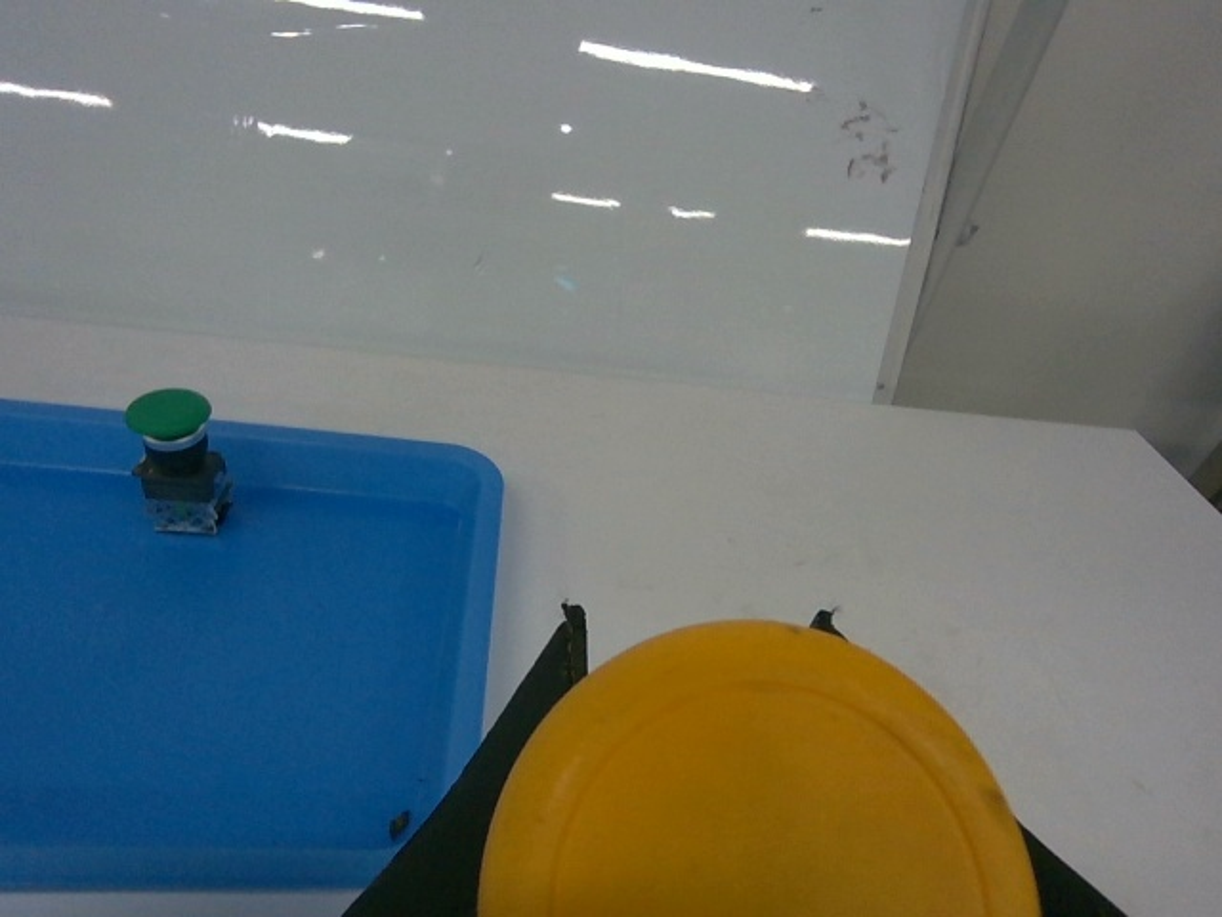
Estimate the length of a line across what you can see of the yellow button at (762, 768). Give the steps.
Real size ≈ 4.1 cm
Endpoints: (514, 768), (990, 768)
Size in the image = 990 - 514 = 476 px
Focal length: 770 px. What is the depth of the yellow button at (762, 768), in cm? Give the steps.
Distance = focal length * real size / size in the image = 770 * 4.1 / 476 = 6.6 cm
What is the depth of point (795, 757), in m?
0.064
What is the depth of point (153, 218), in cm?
55.8
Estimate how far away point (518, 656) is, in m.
0.395
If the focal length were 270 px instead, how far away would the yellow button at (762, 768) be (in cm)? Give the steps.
Distance = focal length * real size / size in the image = 270 * 4.1 / 476 = 2.3 cm
